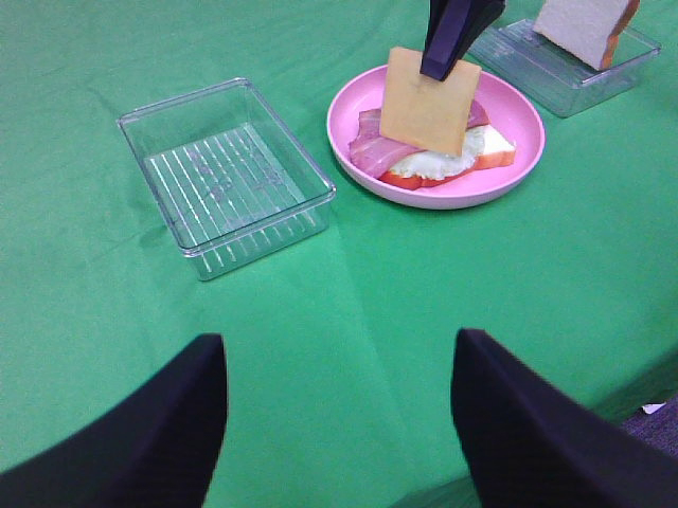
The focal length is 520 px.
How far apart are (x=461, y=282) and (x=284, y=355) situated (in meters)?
0.155

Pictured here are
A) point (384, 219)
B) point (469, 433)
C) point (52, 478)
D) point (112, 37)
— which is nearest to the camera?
point (52, 478)

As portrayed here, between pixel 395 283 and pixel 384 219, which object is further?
pixel 384 219

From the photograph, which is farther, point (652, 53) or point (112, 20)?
point (112, 20)

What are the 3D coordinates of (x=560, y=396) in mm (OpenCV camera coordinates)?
(38, 28, 89)

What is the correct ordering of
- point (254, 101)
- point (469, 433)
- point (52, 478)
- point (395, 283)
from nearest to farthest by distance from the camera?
1. point (52, 478)
2. point (469, 433)
3. point (395, 283)
4. point (254, 101)

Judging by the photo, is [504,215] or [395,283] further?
[504,215]

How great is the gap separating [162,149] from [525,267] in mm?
364

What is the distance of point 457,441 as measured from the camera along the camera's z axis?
348 millimetres

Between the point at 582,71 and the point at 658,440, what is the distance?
81.2 centimetres

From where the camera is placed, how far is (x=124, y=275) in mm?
433

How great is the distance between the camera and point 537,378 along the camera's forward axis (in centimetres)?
9.5

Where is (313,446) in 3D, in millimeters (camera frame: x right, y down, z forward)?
(-16, 142, 345)

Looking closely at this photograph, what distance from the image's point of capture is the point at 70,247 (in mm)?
453

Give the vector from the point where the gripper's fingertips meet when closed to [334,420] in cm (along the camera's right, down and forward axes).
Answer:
(-0.2, 9.7, 23.5)

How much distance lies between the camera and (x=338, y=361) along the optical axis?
15.11 inches

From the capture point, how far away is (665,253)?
17.69 inches

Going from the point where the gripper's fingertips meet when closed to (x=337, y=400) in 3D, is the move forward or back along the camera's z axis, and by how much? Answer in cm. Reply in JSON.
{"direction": "forward", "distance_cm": 24.4}

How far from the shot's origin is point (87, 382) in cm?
37.4

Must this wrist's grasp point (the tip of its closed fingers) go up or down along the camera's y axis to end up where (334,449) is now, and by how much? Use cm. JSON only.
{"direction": "down", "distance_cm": 11.1}

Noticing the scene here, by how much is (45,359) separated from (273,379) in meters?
0.169

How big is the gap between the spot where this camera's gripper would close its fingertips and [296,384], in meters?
0.265

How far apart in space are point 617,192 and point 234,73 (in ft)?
1.417

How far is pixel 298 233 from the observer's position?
44.8 cm

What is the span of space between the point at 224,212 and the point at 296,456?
0.742 ft

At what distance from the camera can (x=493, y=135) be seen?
509mm

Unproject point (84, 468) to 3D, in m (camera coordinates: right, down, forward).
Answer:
(-0.032, 0.031, 0.068)
